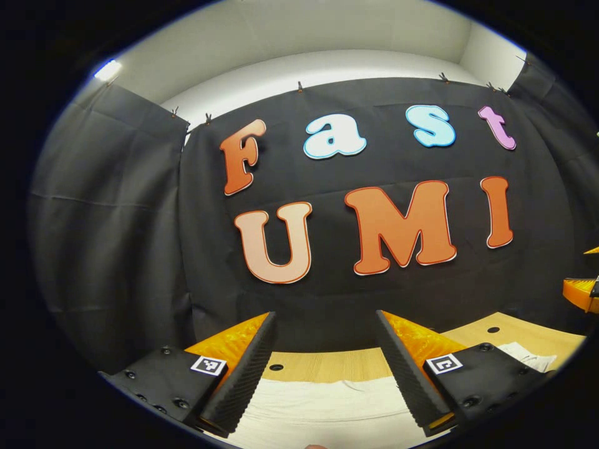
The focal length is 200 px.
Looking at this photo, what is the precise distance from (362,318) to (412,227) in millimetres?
405

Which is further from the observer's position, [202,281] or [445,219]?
[202,281]

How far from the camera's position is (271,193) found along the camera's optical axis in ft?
2.45

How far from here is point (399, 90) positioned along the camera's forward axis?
0.58m

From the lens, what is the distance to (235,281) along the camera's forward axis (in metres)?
0.79

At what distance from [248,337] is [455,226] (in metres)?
0.68

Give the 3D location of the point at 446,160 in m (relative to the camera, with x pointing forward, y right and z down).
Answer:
(0.519, 0.499, -0.260)

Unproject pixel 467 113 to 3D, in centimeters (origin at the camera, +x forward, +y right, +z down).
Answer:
(47.8, 68.0, -54.7)

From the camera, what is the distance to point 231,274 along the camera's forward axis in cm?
80.0

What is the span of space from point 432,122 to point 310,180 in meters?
0.56

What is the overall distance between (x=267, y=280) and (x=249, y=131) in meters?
0.75

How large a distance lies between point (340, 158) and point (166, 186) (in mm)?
805

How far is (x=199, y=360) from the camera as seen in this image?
67 mm

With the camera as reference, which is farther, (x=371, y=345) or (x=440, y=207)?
(x=371, y=345)

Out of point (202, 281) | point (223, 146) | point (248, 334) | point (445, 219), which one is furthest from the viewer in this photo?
point (223, 146)

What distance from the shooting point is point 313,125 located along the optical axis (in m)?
0.70

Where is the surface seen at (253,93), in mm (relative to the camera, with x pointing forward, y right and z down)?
(884, -290, -844)

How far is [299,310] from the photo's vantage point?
0.68 metres

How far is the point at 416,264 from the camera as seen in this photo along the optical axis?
21.73 inches

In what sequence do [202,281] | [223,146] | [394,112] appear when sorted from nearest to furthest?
1. [394,112]
2. [202,281]
3. [223,146]

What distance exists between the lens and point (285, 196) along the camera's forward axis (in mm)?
718

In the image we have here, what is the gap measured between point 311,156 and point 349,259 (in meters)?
0.43

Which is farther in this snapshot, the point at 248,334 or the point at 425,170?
the point at 425,170
